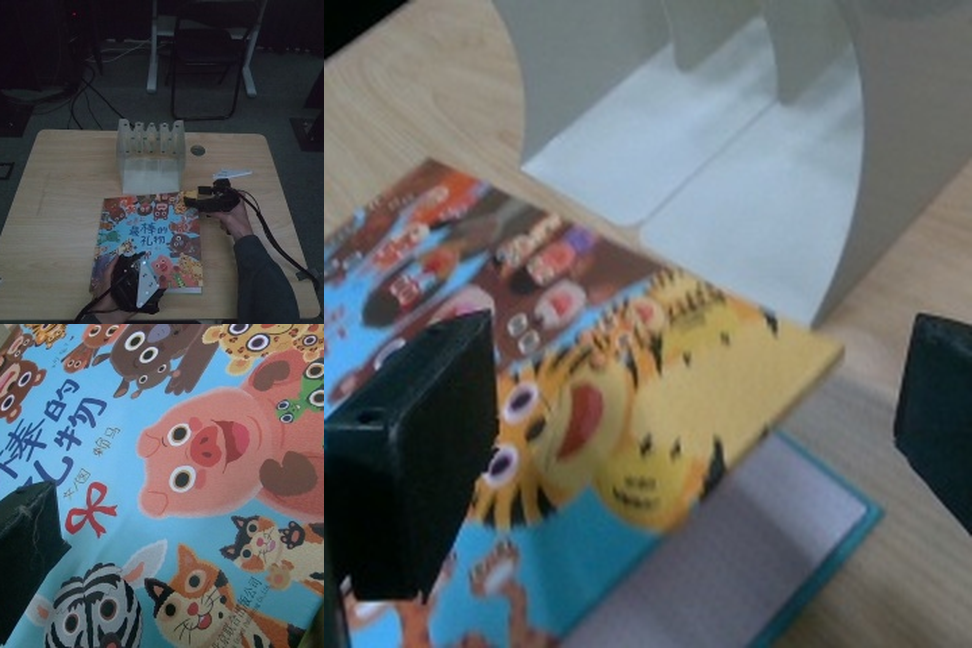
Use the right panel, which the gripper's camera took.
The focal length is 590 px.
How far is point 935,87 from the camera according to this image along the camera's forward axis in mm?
156

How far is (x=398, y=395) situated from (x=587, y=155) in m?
0.215

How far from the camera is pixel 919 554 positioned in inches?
5.30

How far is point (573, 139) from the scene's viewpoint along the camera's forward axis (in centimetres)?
28.0

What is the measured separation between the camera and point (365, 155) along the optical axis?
1.142 ft

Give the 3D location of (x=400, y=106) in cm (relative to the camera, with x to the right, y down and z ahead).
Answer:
(-15.9, -14.0, 37.4)

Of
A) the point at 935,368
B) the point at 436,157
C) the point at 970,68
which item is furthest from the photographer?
the point at 436,157

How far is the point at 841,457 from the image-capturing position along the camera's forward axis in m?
0.153

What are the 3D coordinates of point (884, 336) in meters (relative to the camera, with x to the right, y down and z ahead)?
(0.068, 0.004, 0.170)

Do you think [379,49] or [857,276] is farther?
[379,49]

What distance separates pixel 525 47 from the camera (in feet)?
0.843

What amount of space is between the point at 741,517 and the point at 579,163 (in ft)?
0.589

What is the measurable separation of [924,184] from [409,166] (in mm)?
262

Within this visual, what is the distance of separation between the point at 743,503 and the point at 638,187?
0.142 metres

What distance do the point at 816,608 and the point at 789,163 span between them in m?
0.155

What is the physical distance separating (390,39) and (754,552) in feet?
1.571

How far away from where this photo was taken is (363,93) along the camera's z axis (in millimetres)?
408

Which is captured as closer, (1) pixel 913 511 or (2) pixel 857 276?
(1) pixel 913 511

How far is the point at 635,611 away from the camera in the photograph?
0.458ft

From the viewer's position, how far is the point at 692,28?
270 mm

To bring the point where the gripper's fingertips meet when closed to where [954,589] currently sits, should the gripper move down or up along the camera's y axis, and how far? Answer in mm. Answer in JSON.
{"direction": "down", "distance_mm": 52}

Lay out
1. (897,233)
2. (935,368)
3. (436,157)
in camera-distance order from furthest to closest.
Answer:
(436,157), (897,233), (935,368)

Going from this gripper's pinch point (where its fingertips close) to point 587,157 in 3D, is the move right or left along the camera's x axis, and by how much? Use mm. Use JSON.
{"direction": "left", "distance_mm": 35}

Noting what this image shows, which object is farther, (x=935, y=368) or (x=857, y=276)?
(x=857, y=276)

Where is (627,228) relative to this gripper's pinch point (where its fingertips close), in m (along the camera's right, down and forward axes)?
(-0.015, -0.044, 0.119)

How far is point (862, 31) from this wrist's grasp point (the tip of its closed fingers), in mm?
77

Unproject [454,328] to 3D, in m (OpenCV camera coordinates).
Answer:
(-0.032, 0.001, 0.096)
